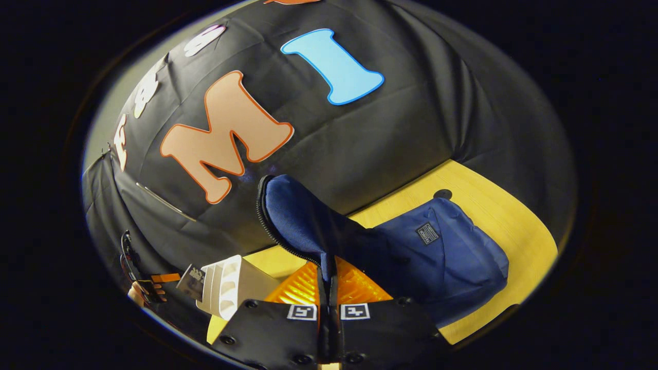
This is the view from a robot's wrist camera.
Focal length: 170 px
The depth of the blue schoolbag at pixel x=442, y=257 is 20.1cm.
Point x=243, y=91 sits 27.2cm from the camera.
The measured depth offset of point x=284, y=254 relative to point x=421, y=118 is 17.8cm.
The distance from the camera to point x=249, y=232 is 48.3cm.
